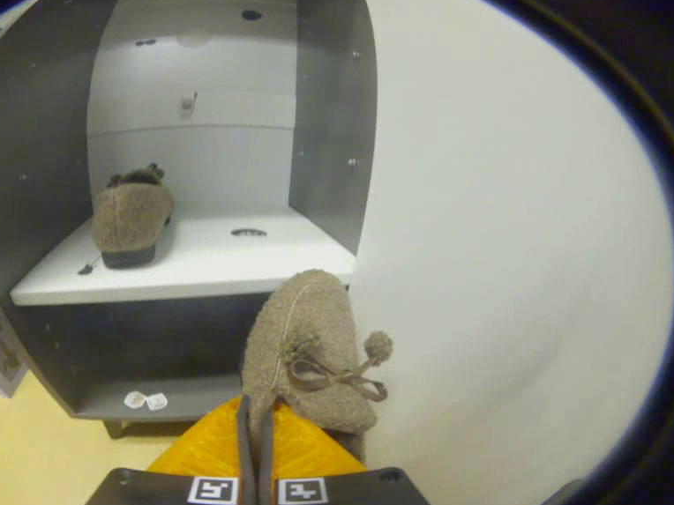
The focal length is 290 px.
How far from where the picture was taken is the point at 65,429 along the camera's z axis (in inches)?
8.55

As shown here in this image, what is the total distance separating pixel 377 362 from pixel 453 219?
0.521 feet

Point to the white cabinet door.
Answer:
[510,252]

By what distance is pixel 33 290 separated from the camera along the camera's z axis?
13.7 cm

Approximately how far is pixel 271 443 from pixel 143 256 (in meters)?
0.208

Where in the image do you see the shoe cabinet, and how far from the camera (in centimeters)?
(41, 164), 17.6 centimeters

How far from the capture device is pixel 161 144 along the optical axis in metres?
0.366

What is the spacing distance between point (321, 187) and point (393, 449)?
35.9 centimetres

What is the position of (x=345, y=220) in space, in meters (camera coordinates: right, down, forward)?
(0.011, -0.041, 0.329)

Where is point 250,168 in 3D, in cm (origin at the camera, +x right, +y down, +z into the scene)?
(-13.4, -16.3, 44.9)

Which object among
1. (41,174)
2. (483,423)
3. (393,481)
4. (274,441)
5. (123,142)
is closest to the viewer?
(393,481)

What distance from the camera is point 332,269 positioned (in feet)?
0.916

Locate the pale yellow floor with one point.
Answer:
(25, 472)

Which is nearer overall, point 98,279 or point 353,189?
point 98,279

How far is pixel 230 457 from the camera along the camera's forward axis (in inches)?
2.77

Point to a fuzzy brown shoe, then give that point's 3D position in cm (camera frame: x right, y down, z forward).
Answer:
[131, 216], at (-16.2, -4.0, 19.1)

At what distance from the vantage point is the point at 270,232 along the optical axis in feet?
1.161

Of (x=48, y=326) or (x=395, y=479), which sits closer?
(x=395, y=479)

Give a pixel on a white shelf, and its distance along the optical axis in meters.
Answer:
(183, 270), 0.223 meters

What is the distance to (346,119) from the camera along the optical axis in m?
0.303

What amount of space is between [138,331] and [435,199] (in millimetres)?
460

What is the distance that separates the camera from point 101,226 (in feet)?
0.588
